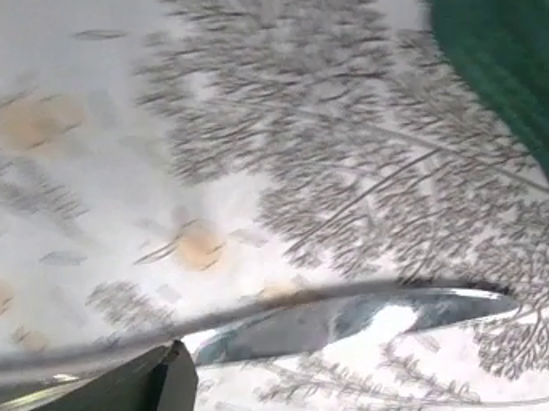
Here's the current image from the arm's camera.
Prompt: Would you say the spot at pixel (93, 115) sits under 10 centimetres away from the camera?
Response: no

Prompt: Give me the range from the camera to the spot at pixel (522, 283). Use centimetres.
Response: 15.6

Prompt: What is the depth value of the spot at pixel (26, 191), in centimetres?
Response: 18.0

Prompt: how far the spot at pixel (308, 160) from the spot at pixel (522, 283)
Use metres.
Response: 0.058

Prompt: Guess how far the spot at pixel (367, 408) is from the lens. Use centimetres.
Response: 19.6

